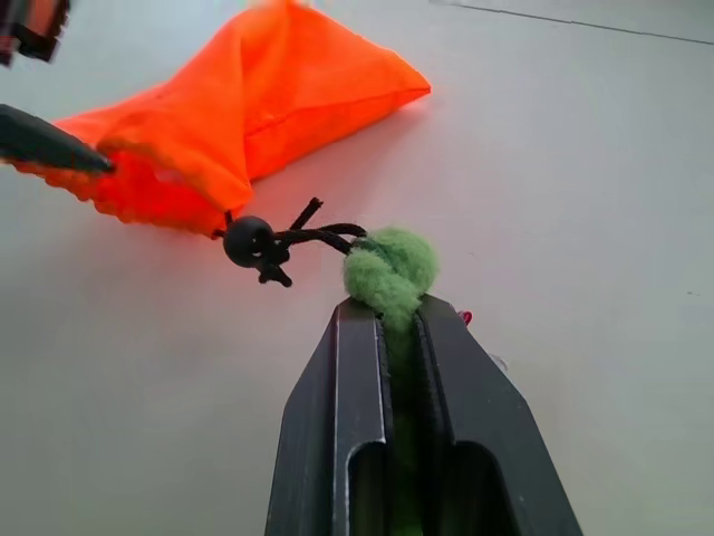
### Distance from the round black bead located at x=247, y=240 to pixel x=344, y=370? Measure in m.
0.072 m.

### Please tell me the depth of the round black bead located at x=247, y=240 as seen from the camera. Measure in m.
0.128 m.

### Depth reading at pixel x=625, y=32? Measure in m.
0.259 m.

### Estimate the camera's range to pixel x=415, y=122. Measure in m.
0.243 m.

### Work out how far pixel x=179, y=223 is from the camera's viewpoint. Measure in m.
0.186 m.

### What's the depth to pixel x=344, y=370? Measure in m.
0.067 m.

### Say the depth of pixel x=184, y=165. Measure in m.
0.168 m.

